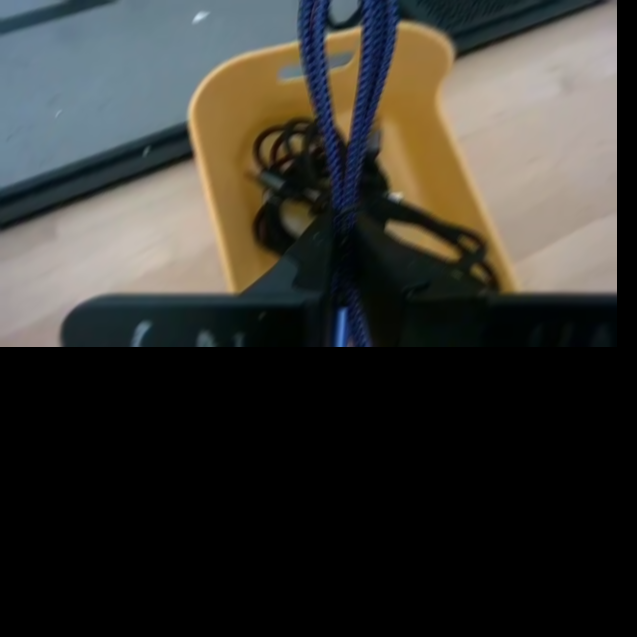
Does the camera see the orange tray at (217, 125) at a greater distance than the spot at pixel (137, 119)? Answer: Nope
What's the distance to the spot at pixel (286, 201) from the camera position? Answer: 20.0 cm
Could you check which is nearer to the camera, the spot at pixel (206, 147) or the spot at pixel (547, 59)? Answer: The spot at pixel (206, 147)
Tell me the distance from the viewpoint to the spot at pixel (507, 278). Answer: 16.3 cm
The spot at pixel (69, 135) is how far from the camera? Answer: 22.3 cm
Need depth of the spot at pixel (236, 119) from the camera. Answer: 17.5 cm
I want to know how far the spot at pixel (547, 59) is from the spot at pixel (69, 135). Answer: 37.4 cm
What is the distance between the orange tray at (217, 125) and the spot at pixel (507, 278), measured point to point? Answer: 17.2 cm
